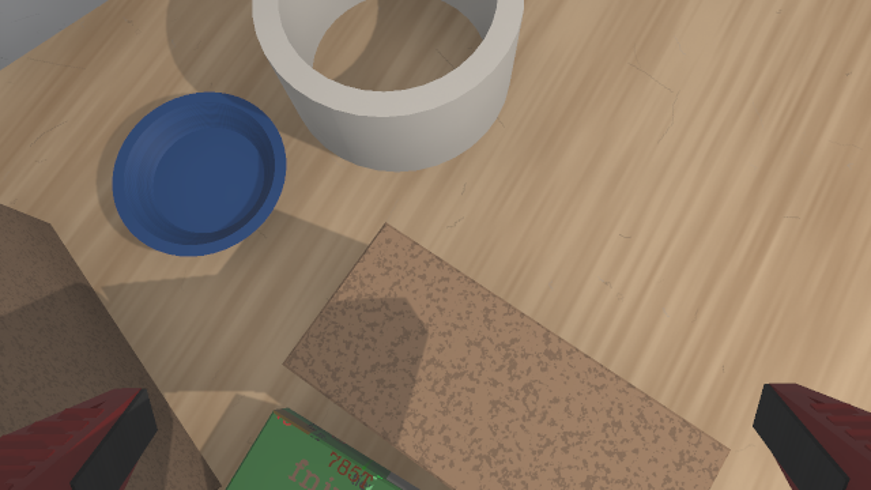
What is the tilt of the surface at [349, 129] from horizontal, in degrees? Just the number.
90
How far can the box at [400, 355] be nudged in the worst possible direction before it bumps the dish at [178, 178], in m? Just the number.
0.048
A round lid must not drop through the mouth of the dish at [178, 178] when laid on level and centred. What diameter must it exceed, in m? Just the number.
0.060
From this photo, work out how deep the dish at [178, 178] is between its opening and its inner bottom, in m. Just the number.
0.009
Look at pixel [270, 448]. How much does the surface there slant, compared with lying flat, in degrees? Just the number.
0
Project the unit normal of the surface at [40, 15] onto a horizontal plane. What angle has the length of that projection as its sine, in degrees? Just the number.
90
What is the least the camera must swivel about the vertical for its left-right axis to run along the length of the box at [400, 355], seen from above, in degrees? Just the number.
34
